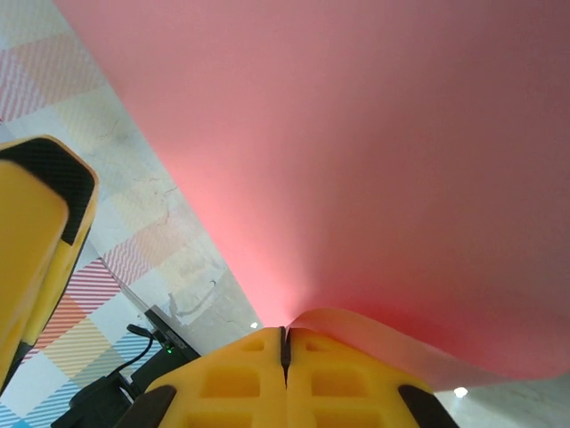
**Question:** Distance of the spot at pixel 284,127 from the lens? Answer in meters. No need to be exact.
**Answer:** ~0.07m.

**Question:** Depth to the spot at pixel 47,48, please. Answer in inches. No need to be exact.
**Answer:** ~6in.

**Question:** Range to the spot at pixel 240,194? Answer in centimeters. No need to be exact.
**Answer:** ~10cm.

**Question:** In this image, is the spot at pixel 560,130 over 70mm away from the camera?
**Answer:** No.

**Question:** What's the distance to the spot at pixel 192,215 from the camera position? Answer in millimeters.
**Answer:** ~137mm.

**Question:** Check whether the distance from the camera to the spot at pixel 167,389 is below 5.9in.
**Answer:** Yes.

